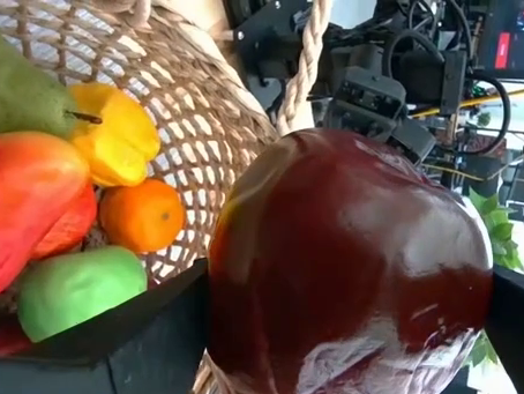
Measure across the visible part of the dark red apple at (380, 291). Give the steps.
Actual span ≈ 6.9 cm
Edges: (209, 264), (486, 309)
Span in pixels = √((486 - 209)² + (309 - 264)²) = 281 px
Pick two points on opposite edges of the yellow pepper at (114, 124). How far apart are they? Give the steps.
Actual span ≈ 7.8 cm
Edges: (112, 86), (119, 185)
Span in pixels = √((119 - 112)² + (185 - 86)²) = 99 px
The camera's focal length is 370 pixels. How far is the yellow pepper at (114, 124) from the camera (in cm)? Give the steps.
Distance from the camera = focal length · actual span / span in pixels = 370 · 7.8 / 99 = 29.2 cm
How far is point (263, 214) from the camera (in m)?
0.083
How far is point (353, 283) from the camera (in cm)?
7.7
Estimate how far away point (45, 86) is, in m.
0.209
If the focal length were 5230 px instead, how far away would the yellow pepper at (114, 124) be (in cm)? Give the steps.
Distance from the camera = focal length · actual span / span in pixels = 5230 · 7.8 / 99 = 412.1 cm
